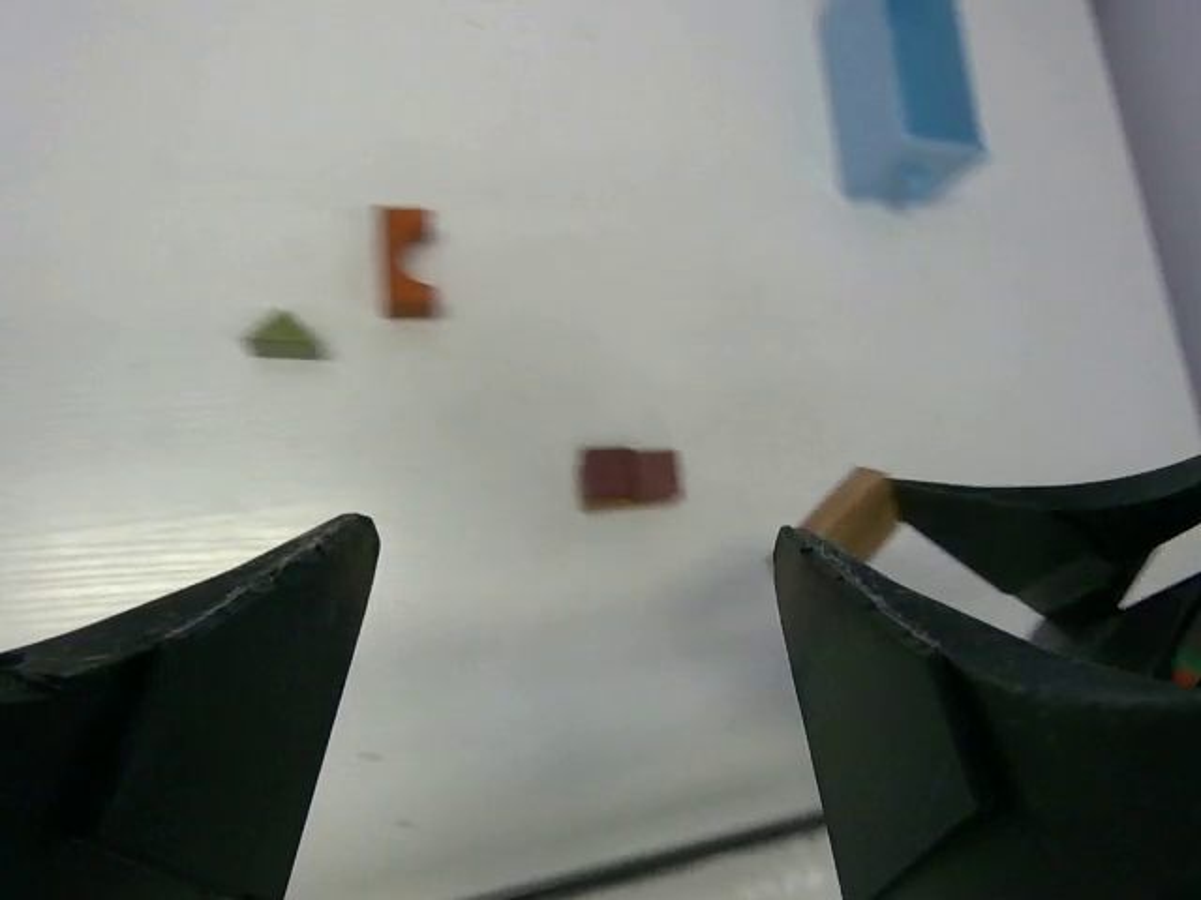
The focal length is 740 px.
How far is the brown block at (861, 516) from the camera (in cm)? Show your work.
True size ~ 2.8 cm
Edge pixels: (832, 491), (887, 540)
Size in the image = sqrt((887 - 832)**2 + (540 - 491)**2) = 74 px
Depth = focal length * true size / size in the image = 740 * 2.8 / 74 = 28.0 cm
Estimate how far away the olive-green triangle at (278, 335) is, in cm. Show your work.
True size ~ 3.4 cm
Edge pixels: (248, 335), (314, 335)
Size in the image = 314 - 248 = 66 px
Depth = focal length * true size / size in the image = 740 * 3.4 / 66 = 38.1 cm
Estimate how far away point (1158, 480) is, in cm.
24.2
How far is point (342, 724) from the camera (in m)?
0.401
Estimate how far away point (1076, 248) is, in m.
0.641
